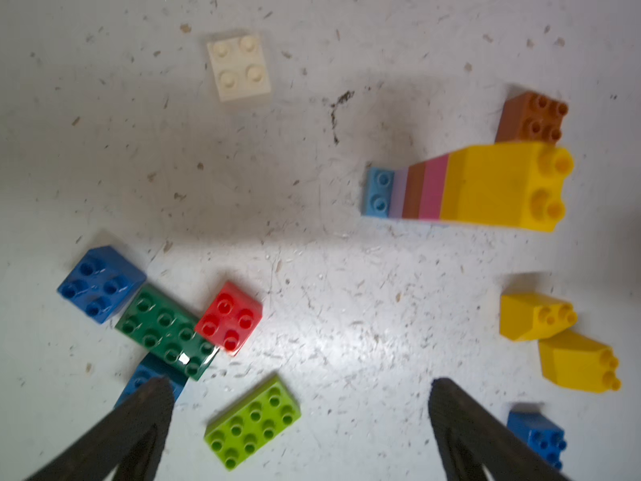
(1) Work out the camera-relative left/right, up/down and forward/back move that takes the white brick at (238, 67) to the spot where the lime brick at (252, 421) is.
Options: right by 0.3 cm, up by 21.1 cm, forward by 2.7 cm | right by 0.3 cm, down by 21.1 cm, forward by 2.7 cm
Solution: right by 0.3 cm, down by 21.1 cm, forward by 2.7 cm
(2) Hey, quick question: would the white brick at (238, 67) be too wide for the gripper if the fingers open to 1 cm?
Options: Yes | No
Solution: Yes
